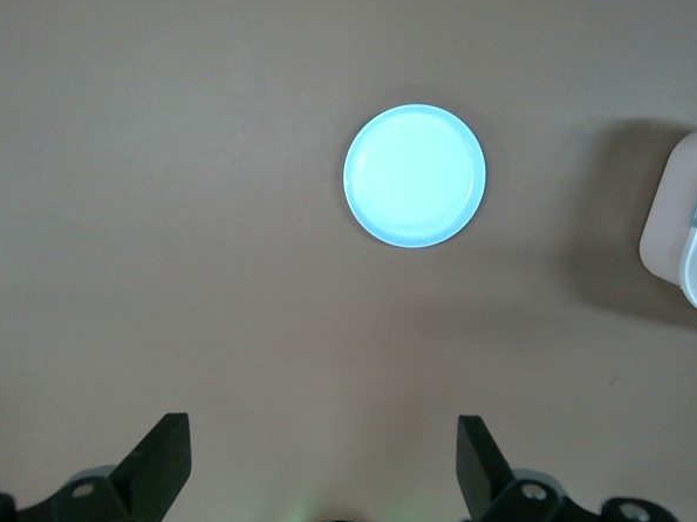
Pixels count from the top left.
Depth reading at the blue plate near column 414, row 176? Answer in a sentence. It's roughly 61.0 cm from the lens.
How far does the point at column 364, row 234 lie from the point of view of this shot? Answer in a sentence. I'd say 63.5 cm.
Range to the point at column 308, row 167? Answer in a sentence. I'd estimate 62.5 cm.
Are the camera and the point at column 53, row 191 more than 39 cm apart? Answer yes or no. Yes.
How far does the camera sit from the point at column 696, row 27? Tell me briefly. Depth: 56.2 cm.
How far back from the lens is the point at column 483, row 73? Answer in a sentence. I'd estimate 58.8 cm.
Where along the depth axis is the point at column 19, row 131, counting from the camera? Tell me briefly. Approximately 64.4 cm.
